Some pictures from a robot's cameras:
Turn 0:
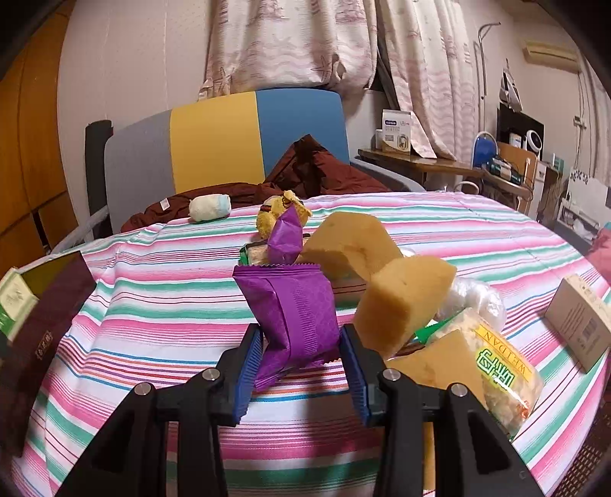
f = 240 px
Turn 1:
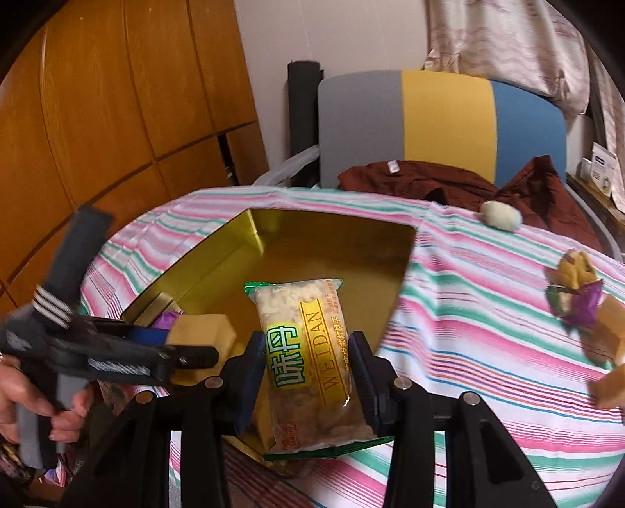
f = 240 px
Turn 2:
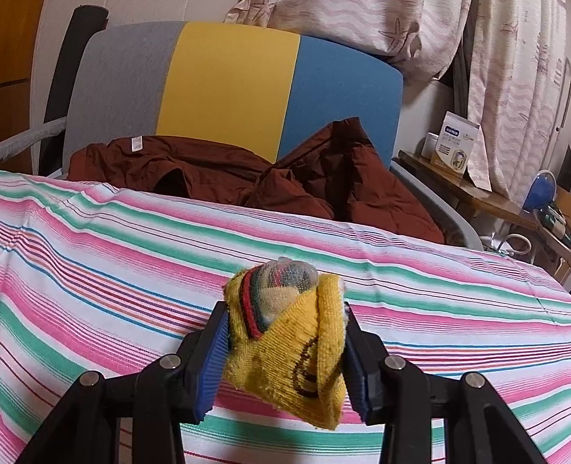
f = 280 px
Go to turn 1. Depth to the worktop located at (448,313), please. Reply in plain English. The estimated depth of the worktop located at (448,313) from the camera is 22.6 centimeters.
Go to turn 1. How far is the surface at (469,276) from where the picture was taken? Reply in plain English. Measured from the camera, the surface at (469,276) is 25.0 centimeters away.
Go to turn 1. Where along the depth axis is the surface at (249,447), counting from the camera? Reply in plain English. The camera depth at the surface at (249,447) is 15.0 centimeters.
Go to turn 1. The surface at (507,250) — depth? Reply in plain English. The distance from the camera to the surface at (507,250) is 27.7 centimeters.
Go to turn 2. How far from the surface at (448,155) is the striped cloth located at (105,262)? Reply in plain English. The 3D distance between the striped cloth located at (105,262) and the surface at (448,155) comes to 114.0 centimeters.
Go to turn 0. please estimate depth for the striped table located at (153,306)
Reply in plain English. The camera is separated from the striped table located at (153,306) by 19.8 centimeters.
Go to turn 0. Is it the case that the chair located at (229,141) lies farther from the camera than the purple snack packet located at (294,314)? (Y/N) Y
